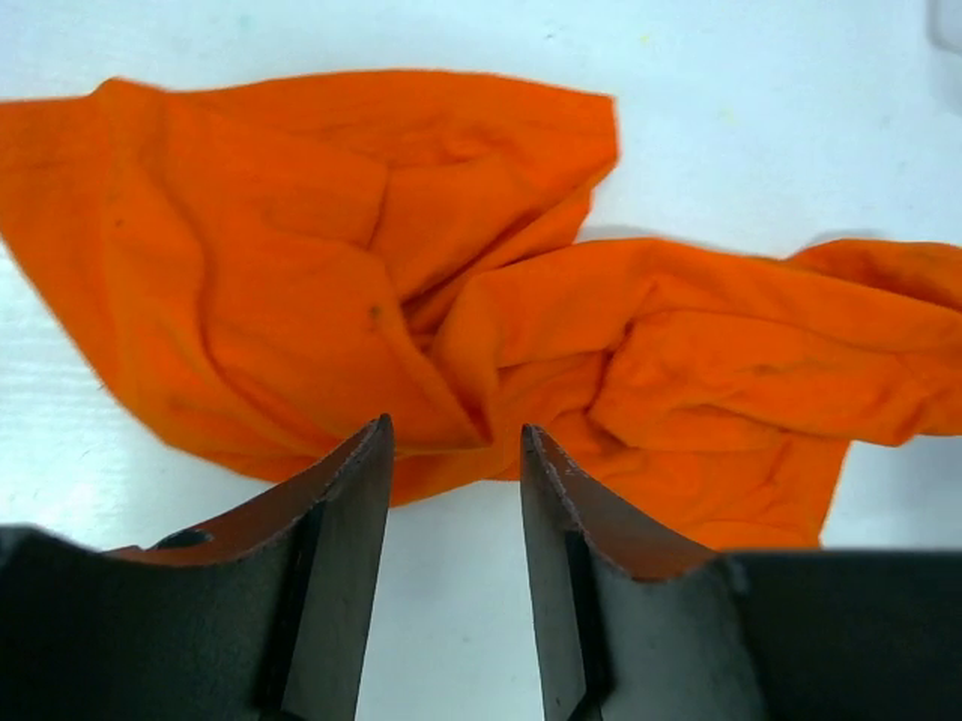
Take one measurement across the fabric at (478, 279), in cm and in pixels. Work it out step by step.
Real size ~ 19.3 cm
Opposite edges: (449, 486), (507, 80)
Apparent size = sqrt((507 - 449)**2 + (486 - 80)**2) = 410 px
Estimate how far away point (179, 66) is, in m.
0.227
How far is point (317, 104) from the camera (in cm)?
24.7
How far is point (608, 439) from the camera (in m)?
0.306
